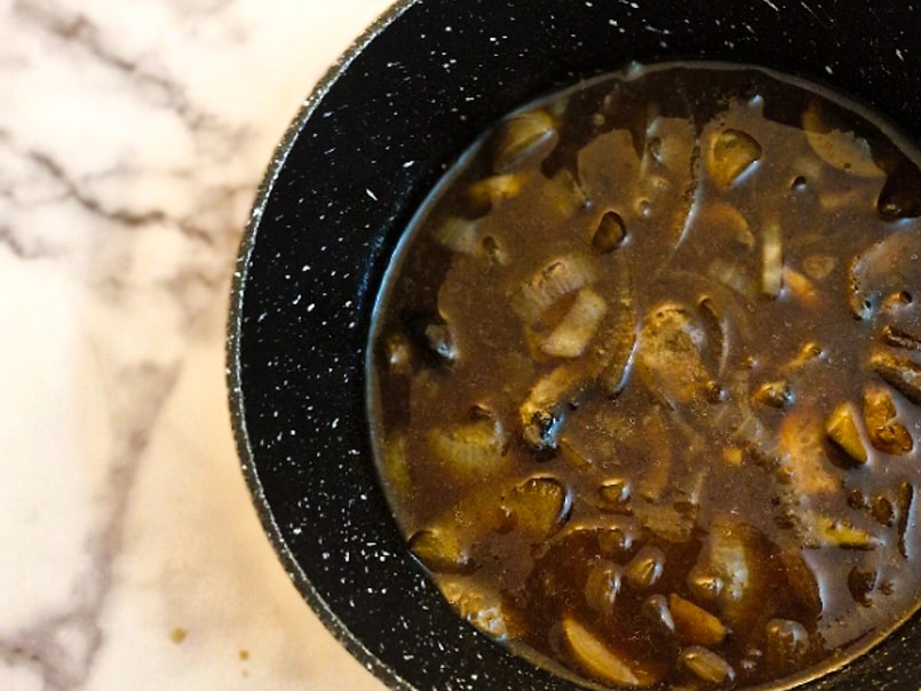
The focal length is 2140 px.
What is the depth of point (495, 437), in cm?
43.9
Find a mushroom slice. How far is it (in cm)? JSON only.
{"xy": [675, 356], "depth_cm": 43.6}
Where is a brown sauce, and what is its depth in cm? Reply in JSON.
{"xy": [693, 382], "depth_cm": 43.4}
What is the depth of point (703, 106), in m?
0.455
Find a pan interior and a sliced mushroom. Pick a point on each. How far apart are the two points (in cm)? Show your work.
Pan interior: at (574, 40), depth ~ 45.2 cm
Sliced mushroom: at (602, 658), depth ~ 43.0 cm
Gap across the image ~ 12.8 cm
Depth gap = 45.2 - 43.0 = 2.2 cm
Distance = sqrt(gap across the image**2 + depth gap**2) = sqrt(12.8**2 + 2.2**2) = 13.0 cm
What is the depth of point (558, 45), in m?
0.452
